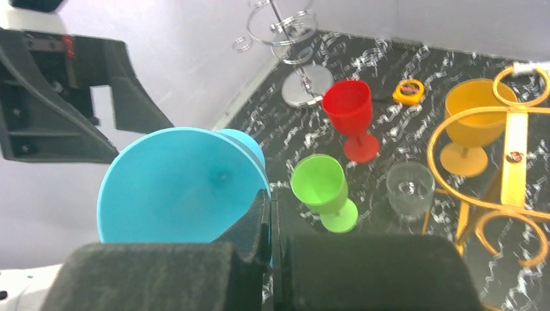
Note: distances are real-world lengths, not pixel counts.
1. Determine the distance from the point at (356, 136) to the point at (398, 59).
29.5cm.
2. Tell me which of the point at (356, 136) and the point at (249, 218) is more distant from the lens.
The point at (356, 136).
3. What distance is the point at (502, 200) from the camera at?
18.4cm.
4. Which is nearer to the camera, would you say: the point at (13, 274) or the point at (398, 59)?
The point at (13, 274).
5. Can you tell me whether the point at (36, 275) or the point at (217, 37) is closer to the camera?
The point at (36, 275).
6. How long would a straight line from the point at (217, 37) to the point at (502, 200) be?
78.1cm.
